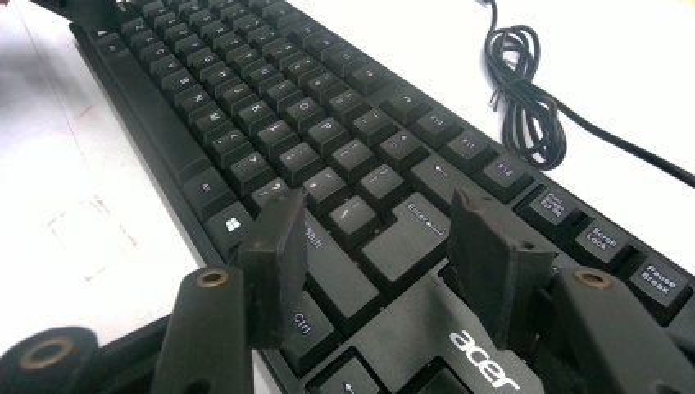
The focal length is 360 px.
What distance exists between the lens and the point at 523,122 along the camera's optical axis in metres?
0.185

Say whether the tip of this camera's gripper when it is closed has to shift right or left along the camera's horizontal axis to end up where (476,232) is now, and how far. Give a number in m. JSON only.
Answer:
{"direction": "right", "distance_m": 0.022}

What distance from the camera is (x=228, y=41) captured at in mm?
210

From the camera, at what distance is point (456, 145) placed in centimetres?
15.2

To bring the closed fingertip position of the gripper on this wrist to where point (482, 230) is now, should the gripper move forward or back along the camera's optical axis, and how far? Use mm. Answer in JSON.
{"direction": "back", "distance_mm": 32}

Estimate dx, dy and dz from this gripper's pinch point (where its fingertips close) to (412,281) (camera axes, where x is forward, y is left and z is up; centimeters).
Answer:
(1.2, -1.4, -2.3)

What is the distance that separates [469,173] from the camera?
0.485 ft

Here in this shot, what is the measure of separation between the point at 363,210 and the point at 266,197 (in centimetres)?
4.0

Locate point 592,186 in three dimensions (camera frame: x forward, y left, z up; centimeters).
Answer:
(16.5, -11.5, 0.5)

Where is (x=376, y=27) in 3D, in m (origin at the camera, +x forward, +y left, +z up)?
(0.252, -0.021, 0.120)

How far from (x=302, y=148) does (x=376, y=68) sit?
0.213 ft

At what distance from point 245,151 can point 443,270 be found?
0.099 metres

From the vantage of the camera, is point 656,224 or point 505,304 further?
point 656,224

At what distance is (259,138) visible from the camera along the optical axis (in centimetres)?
16.2

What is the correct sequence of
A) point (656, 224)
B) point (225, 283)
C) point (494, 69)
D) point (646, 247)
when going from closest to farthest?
point (225, 283) < point (646, 247) < point (656, 224) < point (494, 69)

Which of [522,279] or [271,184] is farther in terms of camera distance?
[271,184]

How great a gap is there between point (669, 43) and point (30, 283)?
376mm

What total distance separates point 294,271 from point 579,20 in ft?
0.919

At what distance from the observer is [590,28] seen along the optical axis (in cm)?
24.3

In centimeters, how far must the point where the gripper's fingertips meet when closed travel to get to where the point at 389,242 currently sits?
2.0

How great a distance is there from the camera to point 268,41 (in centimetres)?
20.9

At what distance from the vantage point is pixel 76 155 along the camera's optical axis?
7.52 inches

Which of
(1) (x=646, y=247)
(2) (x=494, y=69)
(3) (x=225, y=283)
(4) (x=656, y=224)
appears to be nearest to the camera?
(3) (x=225, y=283)

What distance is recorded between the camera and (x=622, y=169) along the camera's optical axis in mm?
170

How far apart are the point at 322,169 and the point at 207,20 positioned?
5.82 inches

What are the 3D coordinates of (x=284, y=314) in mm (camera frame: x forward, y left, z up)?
(75, 13, -25)

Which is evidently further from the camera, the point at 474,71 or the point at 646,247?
the point at 474,71
